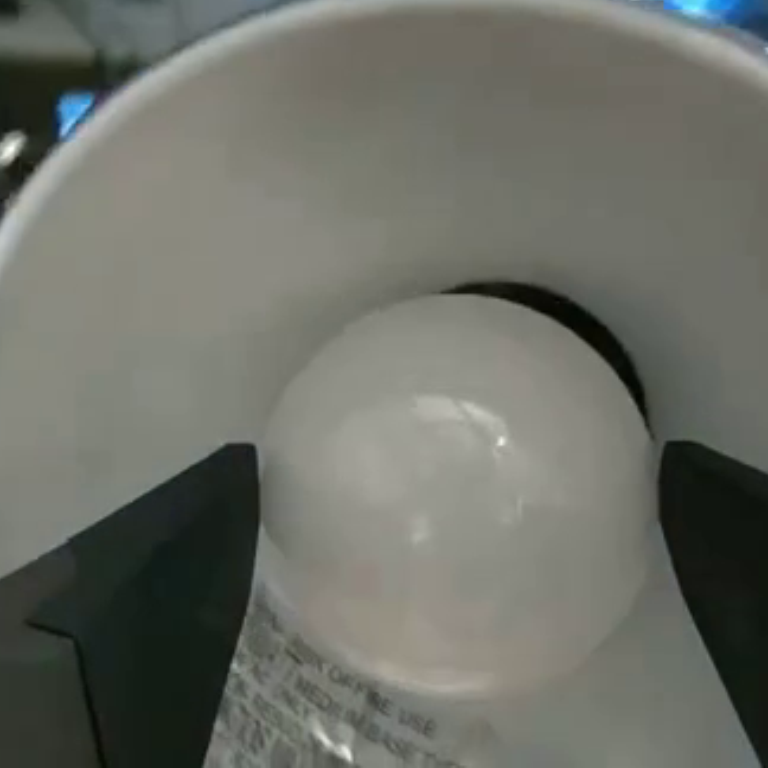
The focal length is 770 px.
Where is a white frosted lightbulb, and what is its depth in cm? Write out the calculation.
Position in the image: (449, 472)
Opposite edges: (459, 295), (459, 693)
Apparent size = 693 - 295 = 398 px
Physical size ~ 5.6 cm
Distance = focal length * physical size / apparent size = 770 * 5.6 / 398 = 10.8 cm
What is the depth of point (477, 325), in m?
0.108
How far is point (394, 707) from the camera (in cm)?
11.6
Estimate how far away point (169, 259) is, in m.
0.112
